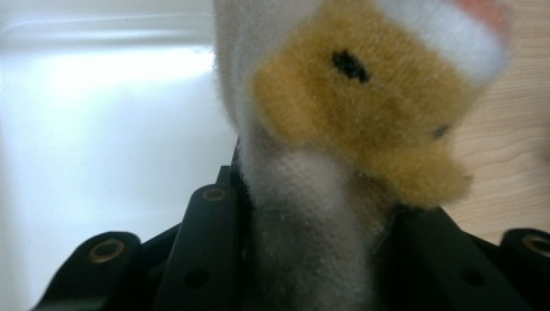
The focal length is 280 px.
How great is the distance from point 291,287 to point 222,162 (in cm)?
17.0

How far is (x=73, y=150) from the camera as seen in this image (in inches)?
8.20

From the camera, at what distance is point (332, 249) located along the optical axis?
0.06 m

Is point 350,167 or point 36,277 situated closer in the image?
point 350,167

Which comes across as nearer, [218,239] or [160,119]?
[218,239]

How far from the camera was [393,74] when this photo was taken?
54mm

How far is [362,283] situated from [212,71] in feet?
0.68

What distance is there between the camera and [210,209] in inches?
2.83

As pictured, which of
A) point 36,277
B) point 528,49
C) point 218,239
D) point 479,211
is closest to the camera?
point 218,239

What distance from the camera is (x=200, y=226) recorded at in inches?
2.57

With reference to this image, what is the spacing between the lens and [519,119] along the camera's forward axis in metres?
0.30

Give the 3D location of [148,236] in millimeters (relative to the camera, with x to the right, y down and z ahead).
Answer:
(-97, 62, 216)

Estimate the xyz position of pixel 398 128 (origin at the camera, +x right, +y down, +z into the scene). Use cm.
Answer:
(2.6, -0.6, 5.8)

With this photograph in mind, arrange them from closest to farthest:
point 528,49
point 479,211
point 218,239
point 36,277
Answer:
point 218,239, point 36,277, point 479,211, point 528,49

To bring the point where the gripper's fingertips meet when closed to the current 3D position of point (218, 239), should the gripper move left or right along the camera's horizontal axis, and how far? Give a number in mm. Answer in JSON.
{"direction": "left", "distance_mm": 17}

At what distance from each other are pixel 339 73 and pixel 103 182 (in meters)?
0.21

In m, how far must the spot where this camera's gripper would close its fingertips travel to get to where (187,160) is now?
0.14

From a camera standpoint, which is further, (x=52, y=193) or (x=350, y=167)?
(x=52, y=193)

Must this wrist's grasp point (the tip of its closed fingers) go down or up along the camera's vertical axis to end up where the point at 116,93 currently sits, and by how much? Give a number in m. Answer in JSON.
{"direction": "up", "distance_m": 0.043}

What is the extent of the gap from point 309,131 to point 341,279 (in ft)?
0.11

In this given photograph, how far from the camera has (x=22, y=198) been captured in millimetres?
199

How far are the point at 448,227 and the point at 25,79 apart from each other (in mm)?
272

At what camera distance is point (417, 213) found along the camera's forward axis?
70 mm

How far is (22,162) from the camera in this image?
0.20m

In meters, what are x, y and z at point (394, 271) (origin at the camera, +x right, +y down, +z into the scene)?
(0.029, 0.029, 0.069)

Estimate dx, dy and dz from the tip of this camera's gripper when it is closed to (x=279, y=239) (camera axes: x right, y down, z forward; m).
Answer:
(-0.004, 0.025, -0.039)

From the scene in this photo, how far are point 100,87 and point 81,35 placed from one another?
0.139 feet
